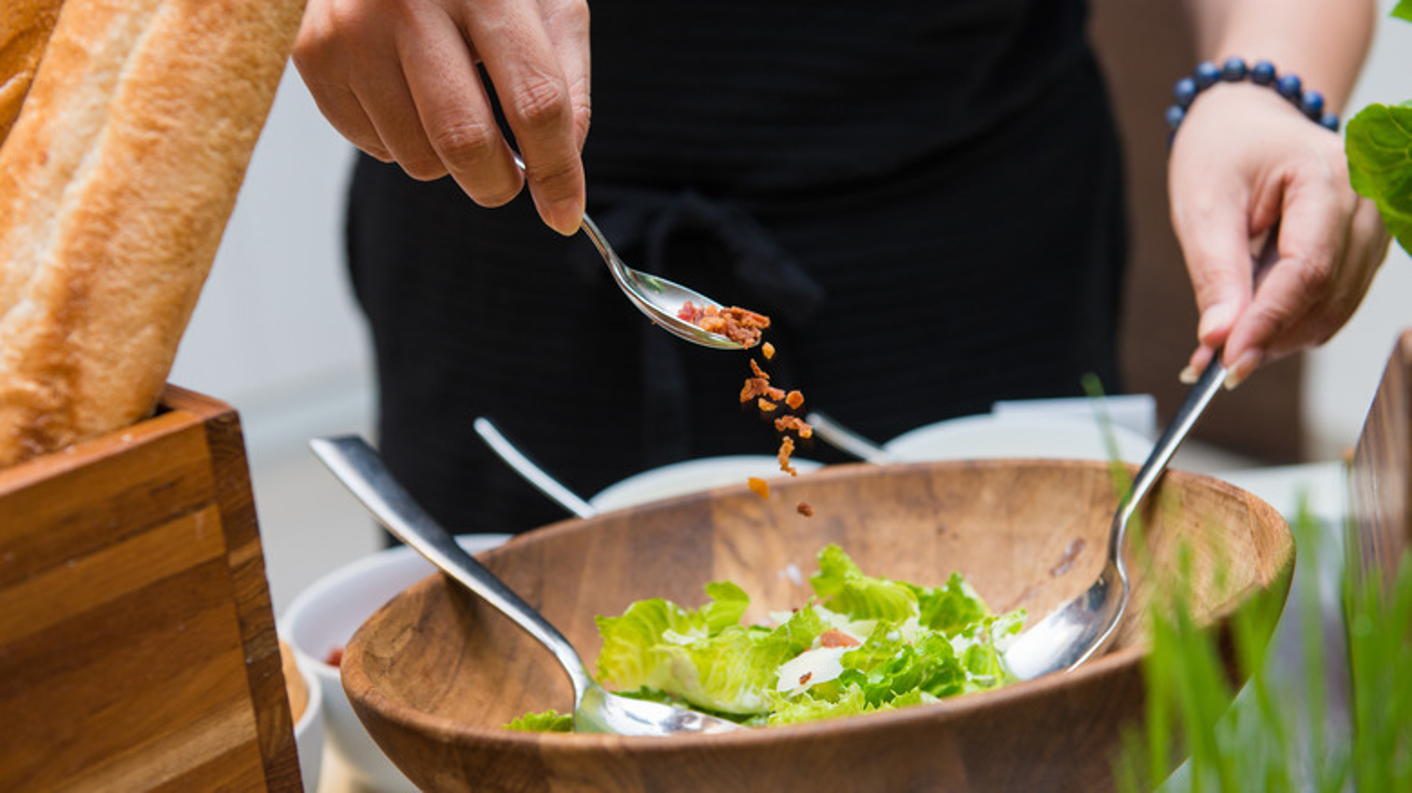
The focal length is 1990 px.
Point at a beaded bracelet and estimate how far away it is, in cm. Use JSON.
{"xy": [1257, 78], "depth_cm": 91.7}
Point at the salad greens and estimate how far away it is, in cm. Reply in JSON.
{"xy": [806, 650], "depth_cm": 68.3}
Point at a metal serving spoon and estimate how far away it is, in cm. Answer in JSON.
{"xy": [498, 596], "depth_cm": 66.9}
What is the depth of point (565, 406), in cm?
112.7
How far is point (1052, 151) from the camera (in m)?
1.151
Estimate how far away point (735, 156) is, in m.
1.069
